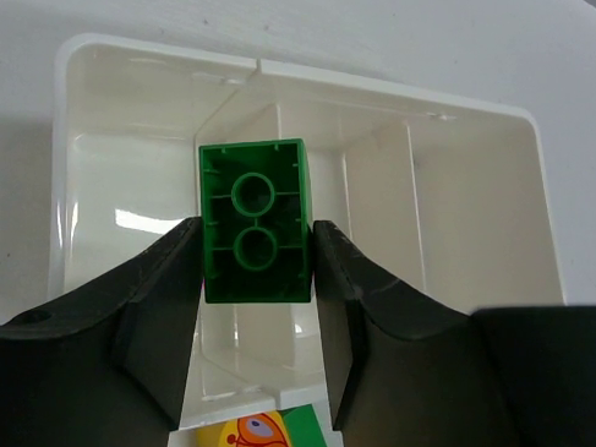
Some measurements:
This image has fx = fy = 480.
to line up with the gripper, the white three-compartment tray located at <430, 178> should go in the frame to the left.
The green block located at <252, 183> is placed, relative to the white three-compartment tray located at <430, 178>, to the left in this shot.
versus the green block located at <252, 183>, the white three-compartment tray located at <430, 178> in camera depth: farther
